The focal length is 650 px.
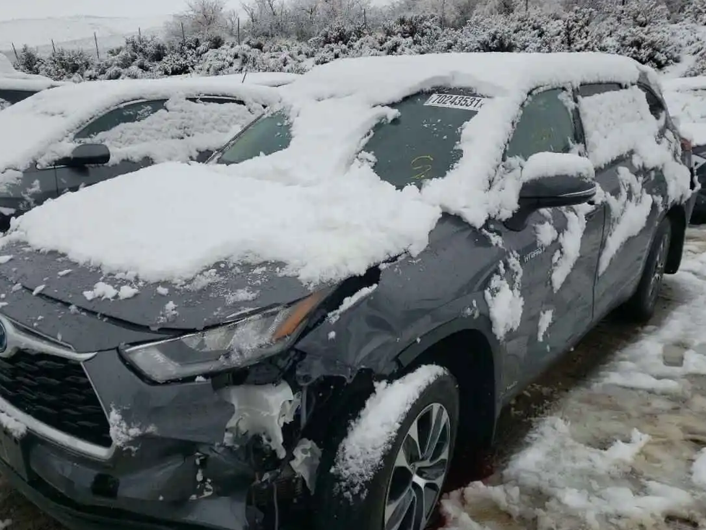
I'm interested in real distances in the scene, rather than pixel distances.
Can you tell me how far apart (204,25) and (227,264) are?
35.4 metres

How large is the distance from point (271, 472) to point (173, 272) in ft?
2.22

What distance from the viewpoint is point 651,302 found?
4.63 metres

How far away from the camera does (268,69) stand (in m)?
22.4

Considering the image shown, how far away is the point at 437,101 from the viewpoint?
9.99ft

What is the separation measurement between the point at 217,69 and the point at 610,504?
882 inches

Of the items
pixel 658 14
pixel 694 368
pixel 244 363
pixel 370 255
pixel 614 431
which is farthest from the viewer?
pixel 658 14

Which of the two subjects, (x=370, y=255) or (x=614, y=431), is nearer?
(x=370, y=255)

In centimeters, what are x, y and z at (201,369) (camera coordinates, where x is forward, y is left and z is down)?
(176, 41, 29)

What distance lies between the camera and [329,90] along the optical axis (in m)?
3.46

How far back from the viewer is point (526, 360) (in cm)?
281

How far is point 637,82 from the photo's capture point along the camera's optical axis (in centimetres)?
434

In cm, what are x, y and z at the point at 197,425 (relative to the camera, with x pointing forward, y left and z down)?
(173, 42, 43)

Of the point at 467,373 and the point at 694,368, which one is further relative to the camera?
the point at 694,368

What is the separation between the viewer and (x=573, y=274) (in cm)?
309

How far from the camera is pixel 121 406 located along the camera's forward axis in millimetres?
1735

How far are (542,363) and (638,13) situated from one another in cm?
2140

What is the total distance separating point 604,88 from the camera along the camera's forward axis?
151 inches

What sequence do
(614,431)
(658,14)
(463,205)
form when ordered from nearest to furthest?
1. (463,205)
2. (614,431)
3. (658,14)

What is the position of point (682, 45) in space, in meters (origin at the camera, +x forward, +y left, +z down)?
(18.47, -9.14, -6.10)

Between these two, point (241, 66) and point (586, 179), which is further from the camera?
point (241, 66)

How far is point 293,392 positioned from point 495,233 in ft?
3.78

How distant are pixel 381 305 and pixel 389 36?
22.9 m
